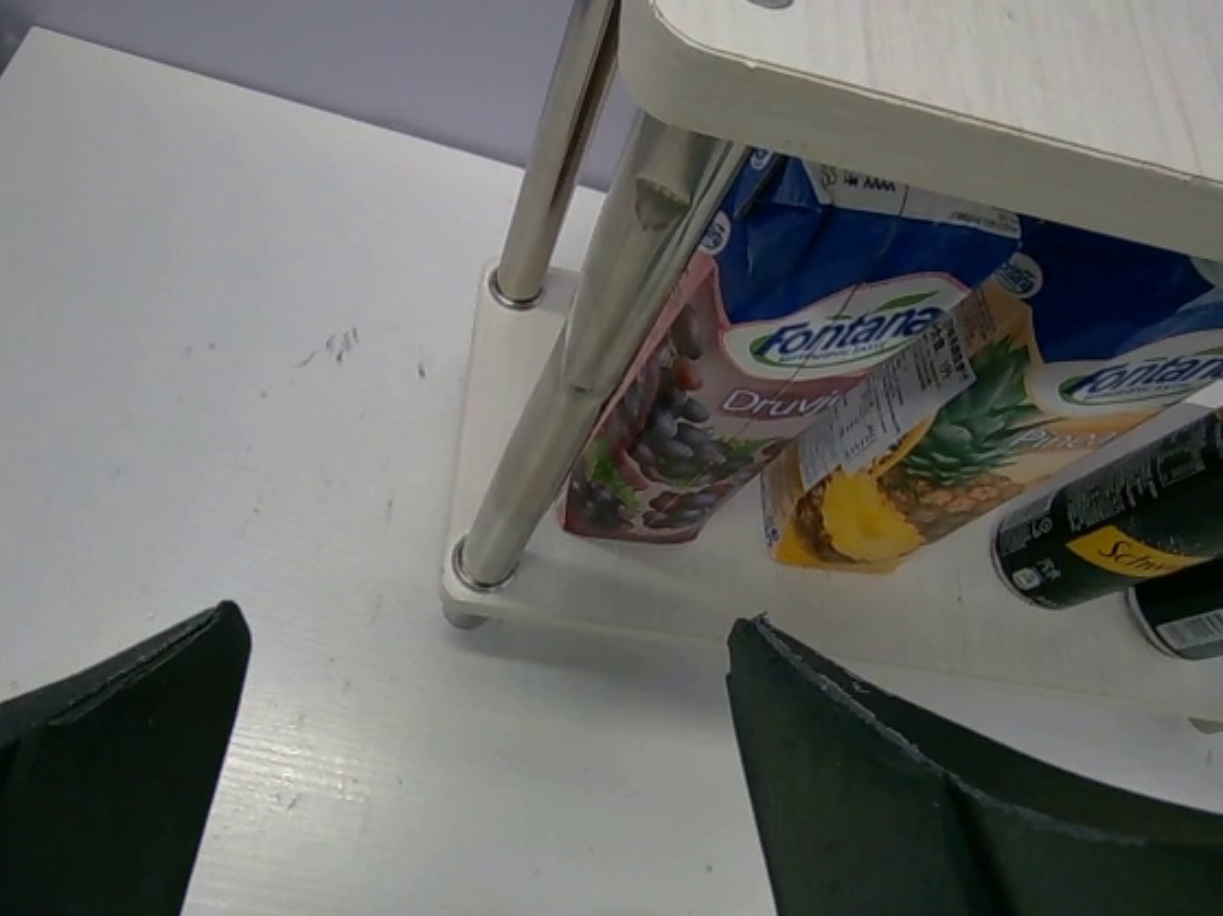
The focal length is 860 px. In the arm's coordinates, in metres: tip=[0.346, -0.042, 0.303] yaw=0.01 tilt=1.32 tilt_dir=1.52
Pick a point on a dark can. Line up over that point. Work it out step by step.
Dark can: at (1138, 520)
Where the gripper would land: (373, 818)
Gap right in the image ~ 0.311 m
Gap up in the image ~ 0.118 m
Image right, in the arm's axes = (cos(yaw), sin(yaw)) = (cos(0.01), sin(0.01)) = (1.000, 0.010)
Image up, in the arm's axes = (-sin(yaw), cos(yaw)) = (-0.010, 1.000)
Move = gap right * image right + gap up * image up = 0.311 * (1.000, 0.010) + 0.118 * (-0.010, 1.000) = (0.310, 0.121) m
Target = tip + move = (0.346, -0.042) + (0.310, 0.121) = (0.656, 0.079) m
Length of the move = sqrt(0.310**2 + 0.121**2) = 0.333 m
Lined up before moving (within 0.02 m)? 0.333 >= 0.02, so no
